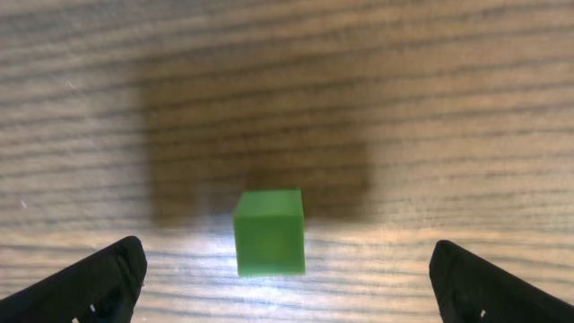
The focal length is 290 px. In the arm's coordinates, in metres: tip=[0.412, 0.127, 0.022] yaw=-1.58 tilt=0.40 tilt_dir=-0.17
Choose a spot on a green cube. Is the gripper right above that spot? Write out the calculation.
Green cube: at (270, 232)
Where the gripper would land: (288, 251)
Error right in the picture ≈ -0.006 m
Error up in the picture ≈ 0.006 m
Picture right, in the arm's axes = (cos(yaw), sin(yaw)) = (cos(-1.58), sin(-1.58)) = (-0.009, -1.000)
Picture up, in the arm's axes = (-sin(yaw), cos(yaw)) = (1.000, -0.009)
Move = error right × picture right + error up × picture up = -0.006 × (-0.009, -1.000) + 0.006 × (1.000, -0.009) = (0.006, 0.006) m
New position = tip + move = (0.412, 0.127) + (0.006, 0.006) = (0.418, 0.133) m
Length of the move = √(0.006² + 0.006²) = 0.008 m
Lined up (within 0.02 m)? 0.008 < 0.02, so yes
